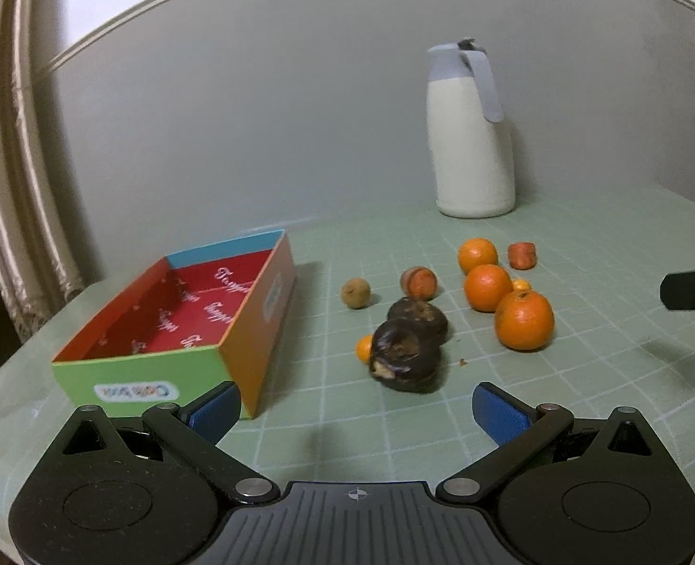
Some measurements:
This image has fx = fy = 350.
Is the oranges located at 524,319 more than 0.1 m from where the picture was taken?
Yes
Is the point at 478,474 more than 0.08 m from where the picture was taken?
No
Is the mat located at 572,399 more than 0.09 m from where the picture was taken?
Yes
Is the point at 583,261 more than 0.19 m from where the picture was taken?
Yes
